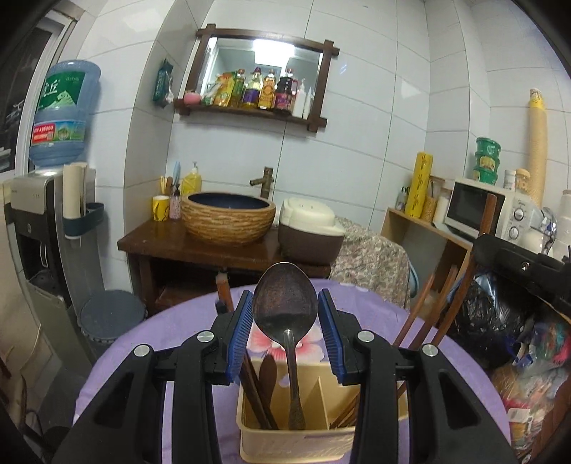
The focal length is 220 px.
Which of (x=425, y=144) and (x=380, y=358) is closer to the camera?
(x=380, y=358)

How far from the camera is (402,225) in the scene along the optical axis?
1238mm

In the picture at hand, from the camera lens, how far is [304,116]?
92.9 centimetres

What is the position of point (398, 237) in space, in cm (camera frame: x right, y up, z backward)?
(72.1, 1.5, -126.7)

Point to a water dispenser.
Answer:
(46,214)

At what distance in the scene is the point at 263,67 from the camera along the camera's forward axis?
33.81 inches

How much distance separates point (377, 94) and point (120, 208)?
137.9 centimetres

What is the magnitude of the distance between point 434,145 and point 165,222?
152.0 centimetres

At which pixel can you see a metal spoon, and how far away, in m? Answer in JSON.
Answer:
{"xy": [286, 303], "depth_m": 0.111}

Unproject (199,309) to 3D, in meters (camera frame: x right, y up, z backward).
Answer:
(-0.177, -0.144, -0.407)

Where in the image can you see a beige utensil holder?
(296,442)

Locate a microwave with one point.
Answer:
[481,211]

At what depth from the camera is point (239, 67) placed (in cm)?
85.1

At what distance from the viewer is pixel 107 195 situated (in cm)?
61.1

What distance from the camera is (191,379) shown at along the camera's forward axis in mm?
52

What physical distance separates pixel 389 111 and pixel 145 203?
1368 millimetres

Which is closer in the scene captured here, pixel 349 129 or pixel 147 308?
pixel 147 308

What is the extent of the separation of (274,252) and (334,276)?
233mm

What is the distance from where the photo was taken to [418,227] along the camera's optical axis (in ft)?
3.778

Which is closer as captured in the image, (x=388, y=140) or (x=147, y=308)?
(x=147, y=308)

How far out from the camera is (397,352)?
0.068 metres
